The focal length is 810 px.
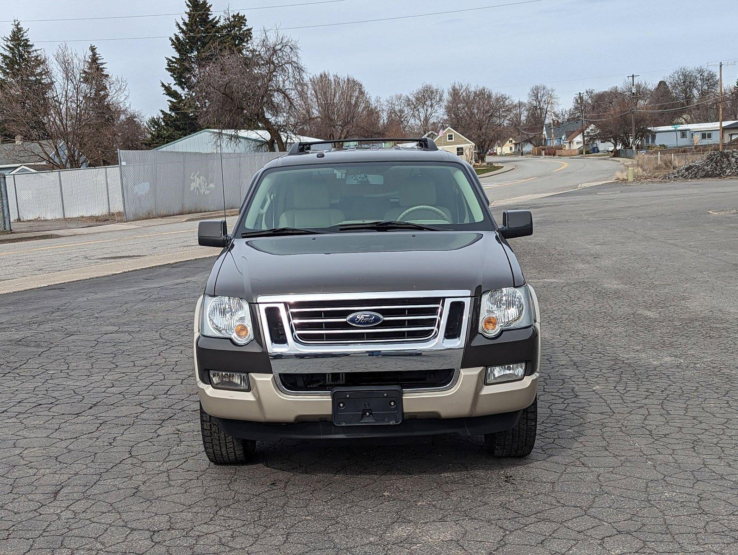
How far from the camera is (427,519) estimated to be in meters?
3.70

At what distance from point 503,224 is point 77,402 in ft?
10.9

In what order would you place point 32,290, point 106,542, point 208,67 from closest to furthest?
point 106,542, point 32,290, point 208,67

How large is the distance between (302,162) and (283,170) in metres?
0.16

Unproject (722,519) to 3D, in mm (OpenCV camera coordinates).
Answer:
(1577, 1078, 3611)

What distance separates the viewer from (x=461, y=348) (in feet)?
12.7

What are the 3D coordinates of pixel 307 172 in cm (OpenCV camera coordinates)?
(-45, -76, 589)

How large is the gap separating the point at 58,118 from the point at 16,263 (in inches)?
1167

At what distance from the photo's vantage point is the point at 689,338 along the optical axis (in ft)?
24.5

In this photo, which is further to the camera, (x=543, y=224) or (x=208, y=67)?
(x=208, y=67)

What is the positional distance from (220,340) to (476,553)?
1595 millimetres

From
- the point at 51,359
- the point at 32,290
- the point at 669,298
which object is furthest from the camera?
the point at 32,290

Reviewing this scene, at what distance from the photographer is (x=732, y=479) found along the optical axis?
4.08 m

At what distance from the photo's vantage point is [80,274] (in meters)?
14.1

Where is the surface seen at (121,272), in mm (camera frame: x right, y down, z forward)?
(-4403, -95, 14422)

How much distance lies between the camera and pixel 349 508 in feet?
12.7

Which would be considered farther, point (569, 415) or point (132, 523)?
point (569, 415)

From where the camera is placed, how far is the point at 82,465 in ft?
15.0

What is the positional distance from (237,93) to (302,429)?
4581 centimetres

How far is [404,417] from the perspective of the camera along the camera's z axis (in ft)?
12.7

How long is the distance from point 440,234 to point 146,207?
1172 inches

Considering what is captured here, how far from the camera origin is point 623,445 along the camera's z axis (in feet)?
15.3

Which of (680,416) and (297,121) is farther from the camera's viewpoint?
(297,121)
